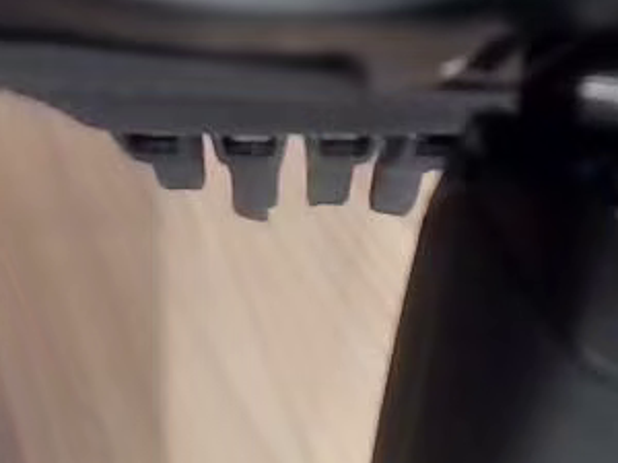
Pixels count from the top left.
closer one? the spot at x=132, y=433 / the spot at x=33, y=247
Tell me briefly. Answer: The spot at x=132, y=433.
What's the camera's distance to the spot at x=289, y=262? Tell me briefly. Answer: The spot at x=289, y=262 sits about 10.1 inches away.
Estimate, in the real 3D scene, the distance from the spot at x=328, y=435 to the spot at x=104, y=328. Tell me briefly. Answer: It's about 5.9 inches.
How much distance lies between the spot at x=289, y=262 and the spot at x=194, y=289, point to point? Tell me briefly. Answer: approx 2.3 inches
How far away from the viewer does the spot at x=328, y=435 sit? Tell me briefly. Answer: That's 9.4 inches.
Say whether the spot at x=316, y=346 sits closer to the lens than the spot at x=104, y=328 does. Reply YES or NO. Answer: YES
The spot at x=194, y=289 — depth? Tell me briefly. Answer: Close to 11.3 inches.
